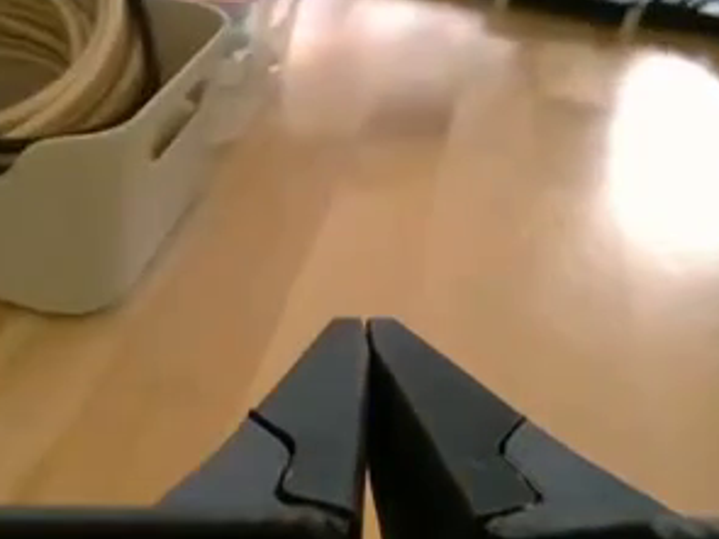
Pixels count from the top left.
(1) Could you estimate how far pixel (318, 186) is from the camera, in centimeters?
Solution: 39.5 centimeters
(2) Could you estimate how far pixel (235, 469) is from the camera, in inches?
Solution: 2.6 inches
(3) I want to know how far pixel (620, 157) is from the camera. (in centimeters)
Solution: 47.2 centimeters
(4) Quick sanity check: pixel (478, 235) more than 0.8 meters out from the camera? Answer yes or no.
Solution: No
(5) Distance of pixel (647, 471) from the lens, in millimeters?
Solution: 281 millimeters
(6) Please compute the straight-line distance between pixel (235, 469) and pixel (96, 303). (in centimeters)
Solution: 24.2 centimeters
